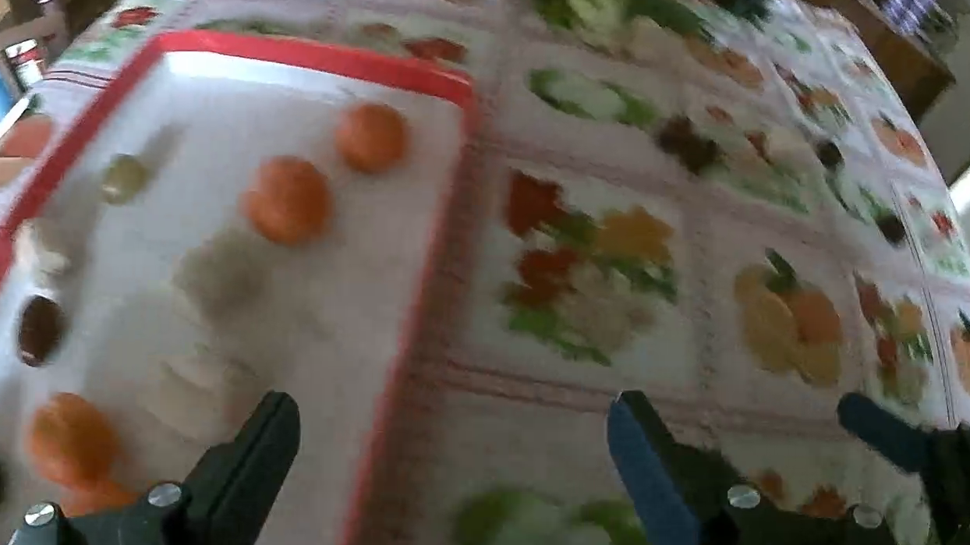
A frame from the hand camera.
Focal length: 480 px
(1) narrower than 4.3 cm, the orange located at (370, 137)? Format: JSON
Solution: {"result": true}
